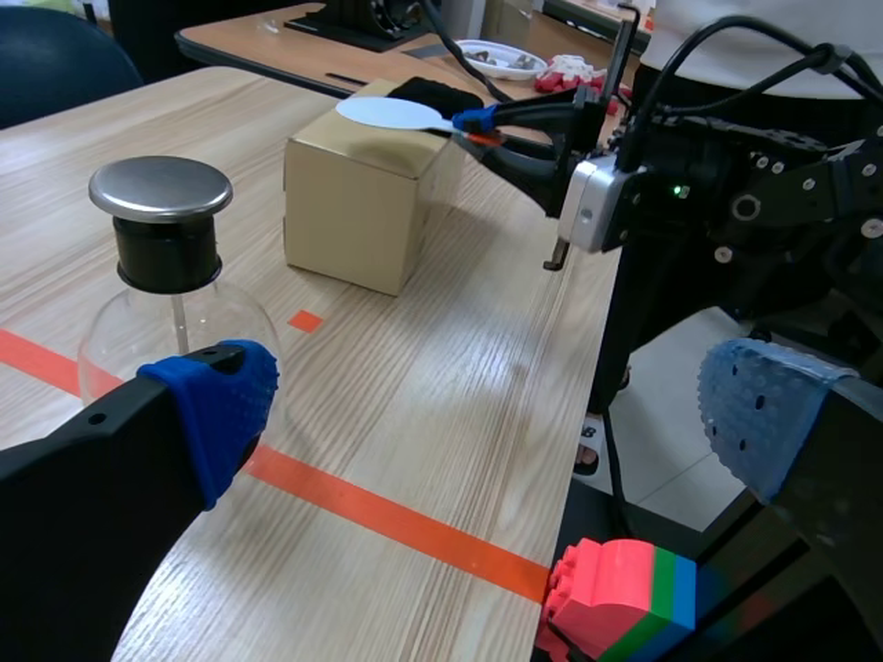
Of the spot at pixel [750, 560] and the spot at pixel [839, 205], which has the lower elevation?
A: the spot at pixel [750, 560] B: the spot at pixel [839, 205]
A
